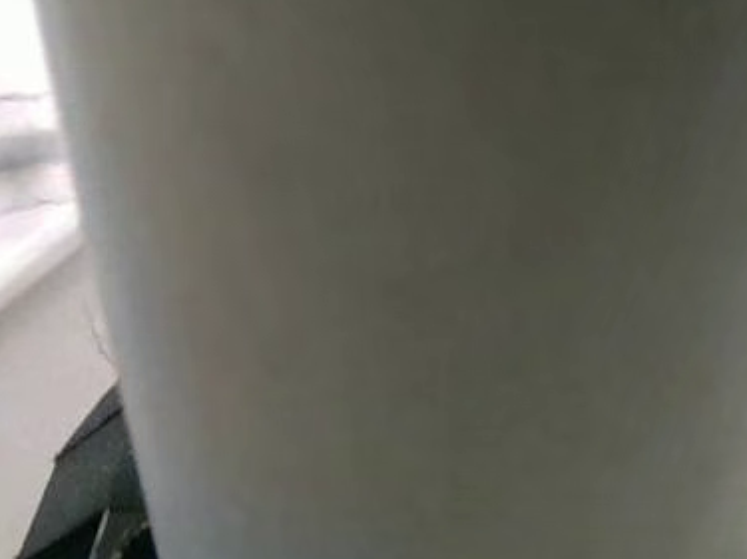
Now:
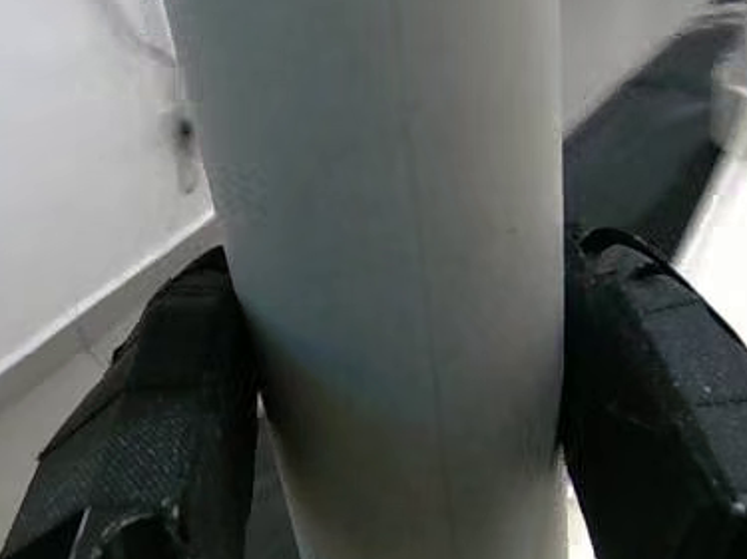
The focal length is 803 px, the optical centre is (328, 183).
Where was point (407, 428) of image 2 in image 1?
moved
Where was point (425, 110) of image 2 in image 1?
moved
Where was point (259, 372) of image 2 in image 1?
on the gripper
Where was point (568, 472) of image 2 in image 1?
on the gripper
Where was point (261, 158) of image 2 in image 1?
moved
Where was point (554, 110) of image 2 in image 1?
moved
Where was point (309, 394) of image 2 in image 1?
on the gripper
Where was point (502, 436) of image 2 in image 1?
on the gripper
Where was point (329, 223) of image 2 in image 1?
moved
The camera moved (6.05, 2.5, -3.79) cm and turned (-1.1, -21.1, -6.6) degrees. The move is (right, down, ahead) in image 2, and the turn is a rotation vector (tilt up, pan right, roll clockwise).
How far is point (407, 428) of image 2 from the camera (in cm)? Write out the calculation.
In image 1: it moved, so can't triangulate
Depth by eye ≈ 7.4 cm
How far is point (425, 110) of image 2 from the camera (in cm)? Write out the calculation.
In image 1: it moved, so can't triangulate
Depth by eye ≈ 6.5 cm
